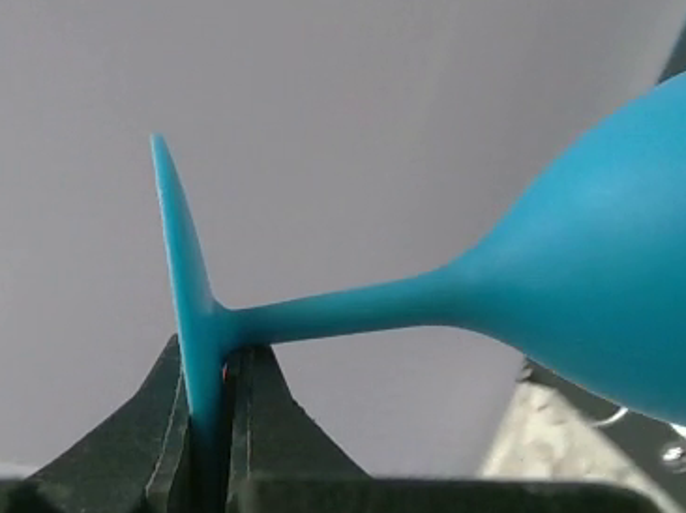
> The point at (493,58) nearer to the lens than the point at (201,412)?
No.
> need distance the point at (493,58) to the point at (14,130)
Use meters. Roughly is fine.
0.45
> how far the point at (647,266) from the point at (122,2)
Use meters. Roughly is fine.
0.59
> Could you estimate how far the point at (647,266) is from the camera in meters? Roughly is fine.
0.12
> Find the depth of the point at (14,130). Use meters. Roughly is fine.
0.63
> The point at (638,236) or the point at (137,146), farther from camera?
point at (137,146)
